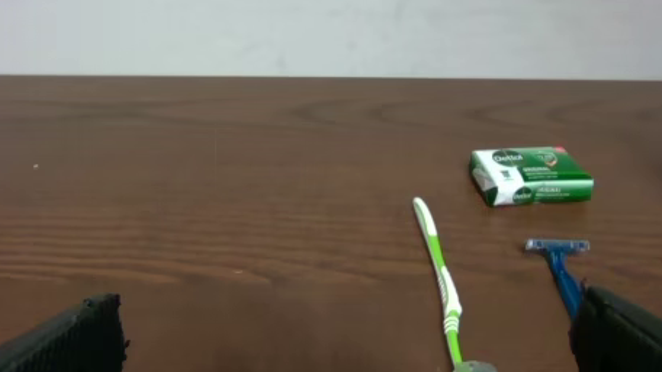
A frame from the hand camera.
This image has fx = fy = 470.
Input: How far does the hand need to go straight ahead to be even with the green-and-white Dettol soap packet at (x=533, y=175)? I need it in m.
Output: 0.266m
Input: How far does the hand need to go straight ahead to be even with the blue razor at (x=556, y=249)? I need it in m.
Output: 0.202m
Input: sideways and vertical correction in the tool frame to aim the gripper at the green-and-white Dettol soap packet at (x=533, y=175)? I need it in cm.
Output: 15.9cm to the right / 11.7cm down
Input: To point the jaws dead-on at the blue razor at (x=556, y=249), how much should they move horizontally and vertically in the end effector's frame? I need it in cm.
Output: 15.7cm to the right / 14.2cm down
